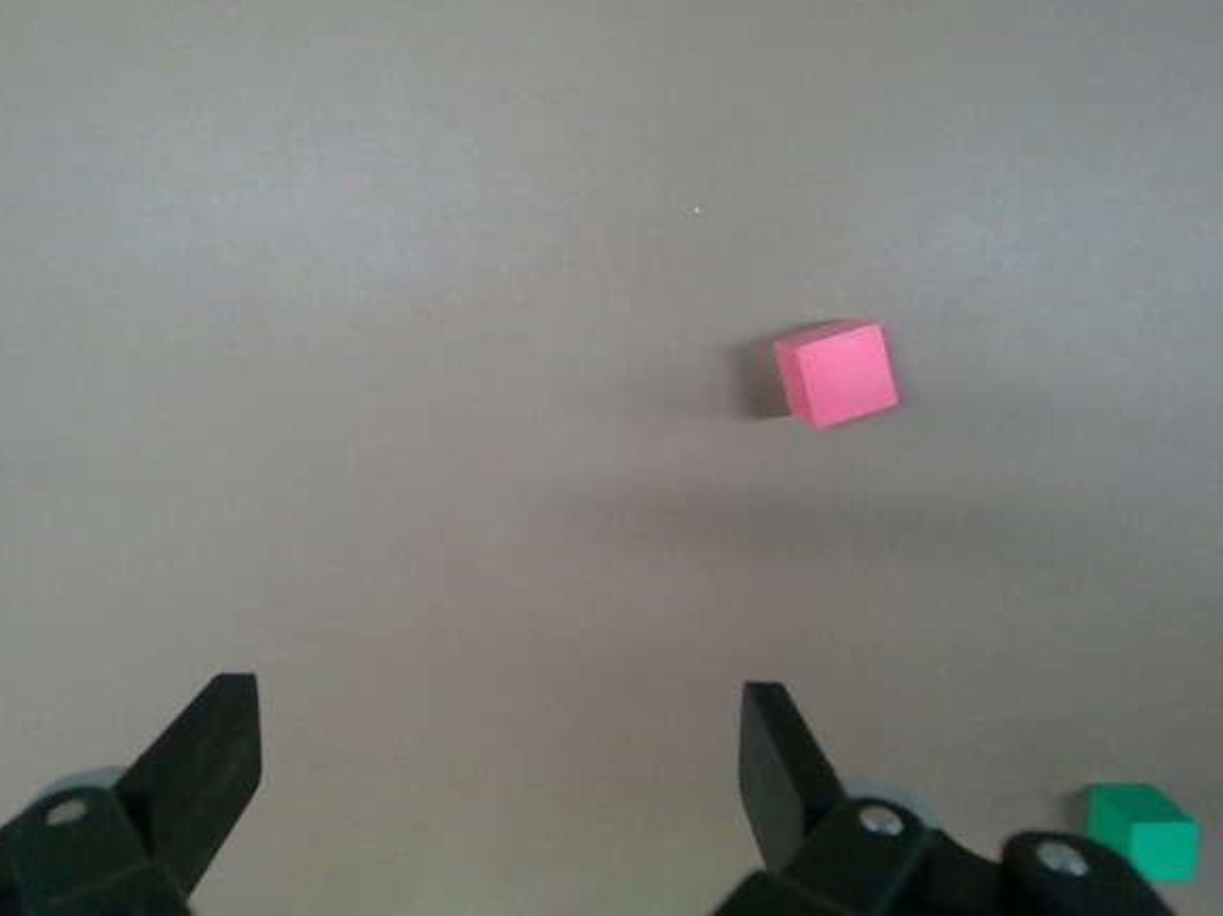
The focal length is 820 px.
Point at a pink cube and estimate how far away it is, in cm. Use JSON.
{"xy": [834, 364], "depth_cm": 56.1}
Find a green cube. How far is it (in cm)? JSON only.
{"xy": [1130, 819], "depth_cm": 63.6}
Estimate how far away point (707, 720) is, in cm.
66.7
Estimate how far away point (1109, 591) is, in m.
0.648
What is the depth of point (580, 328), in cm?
61.7
